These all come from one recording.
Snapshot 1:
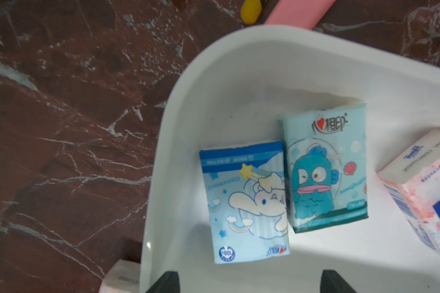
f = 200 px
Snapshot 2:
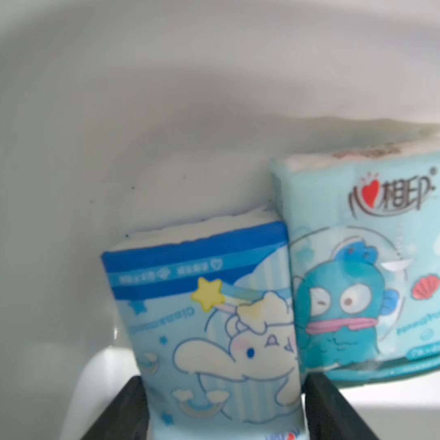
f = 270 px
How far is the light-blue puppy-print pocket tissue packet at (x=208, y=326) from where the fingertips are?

32 millimetres

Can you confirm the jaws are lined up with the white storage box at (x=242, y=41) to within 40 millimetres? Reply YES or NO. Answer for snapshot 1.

NO

